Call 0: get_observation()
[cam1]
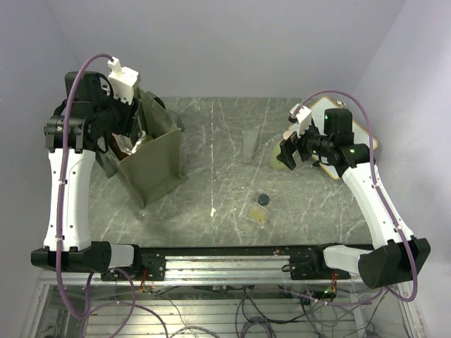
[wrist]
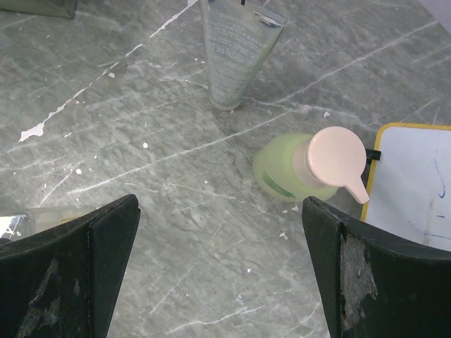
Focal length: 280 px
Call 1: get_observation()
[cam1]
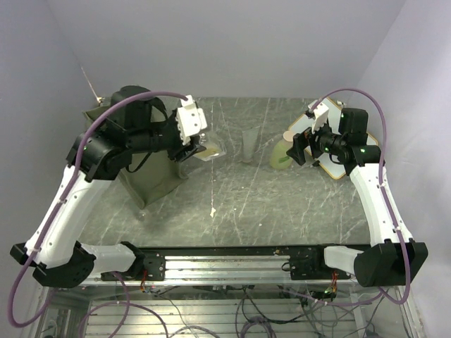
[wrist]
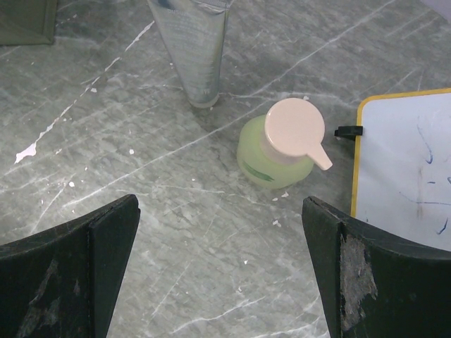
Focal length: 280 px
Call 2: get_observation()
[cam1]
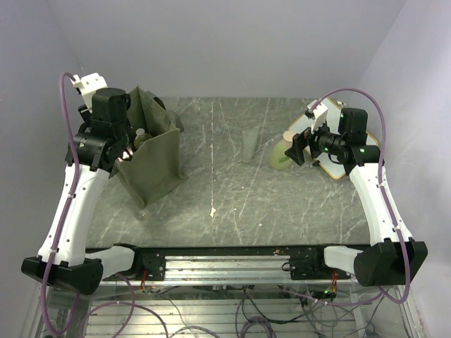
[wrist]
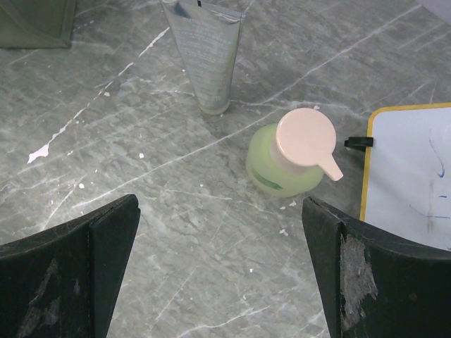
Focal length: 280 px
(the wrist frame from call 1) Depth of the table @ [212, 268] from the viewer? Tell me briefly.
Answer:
Estimated at 37.5 cm.
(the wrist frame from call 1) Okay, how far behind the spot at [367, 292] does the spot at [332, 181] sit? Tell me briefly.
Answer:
31.2 cm, approximately.
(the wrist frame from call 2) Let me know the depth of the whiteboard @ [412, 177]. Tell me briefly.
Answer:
Estimated at 33.9 cm.
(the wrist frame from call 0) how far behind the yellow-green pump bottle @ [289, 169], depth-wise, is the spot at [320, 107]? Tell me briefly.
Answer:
Estimated 15.4 cm.
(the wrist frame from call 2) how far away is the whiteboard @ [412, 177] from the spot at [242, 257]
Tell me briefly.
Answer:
I get 24.0 cm.
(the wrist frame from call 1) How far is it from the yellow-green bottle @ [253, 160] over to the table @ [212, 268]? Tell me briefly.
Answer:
17.6 cm or so.
